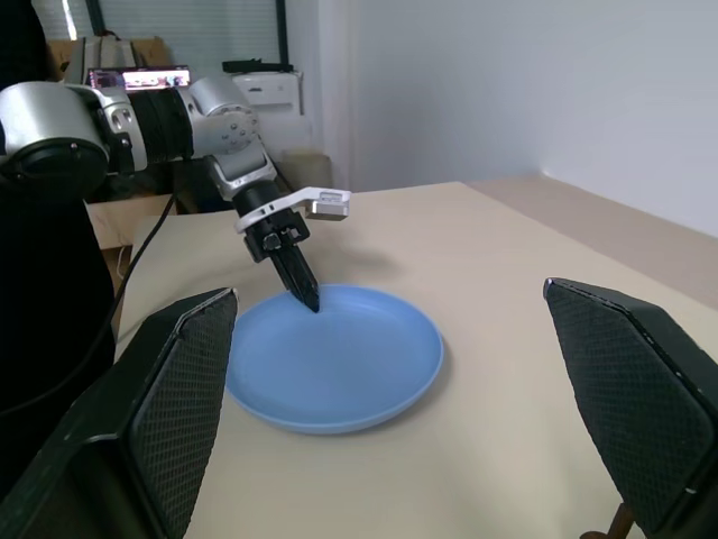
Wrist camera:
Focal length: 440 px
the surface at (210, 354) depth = 3.2 inches
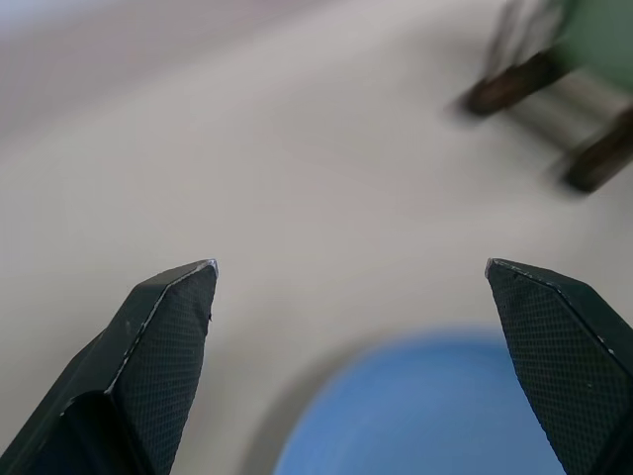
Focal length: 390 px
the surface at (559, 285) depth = 3.0 inches
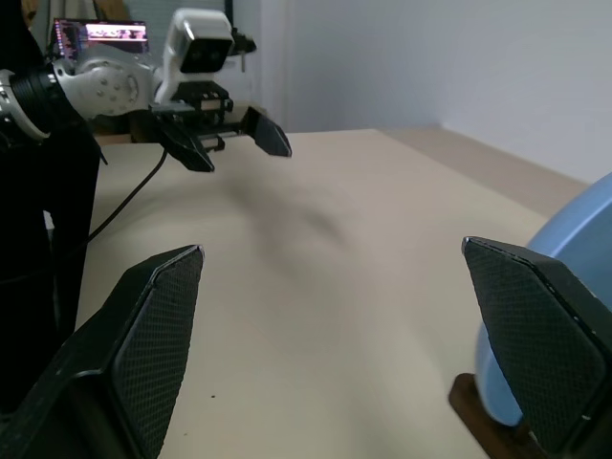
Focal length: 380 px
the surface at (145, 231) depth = 16.9 inches
